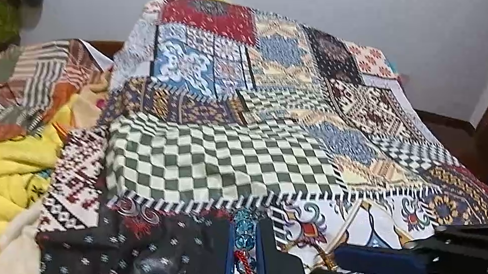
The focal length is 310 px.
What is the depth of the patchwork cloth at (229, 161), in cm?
34.4
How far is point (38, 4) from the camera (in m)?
1.191
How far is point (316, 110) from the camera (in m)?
0.527
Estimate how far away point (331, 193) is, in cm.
31.5
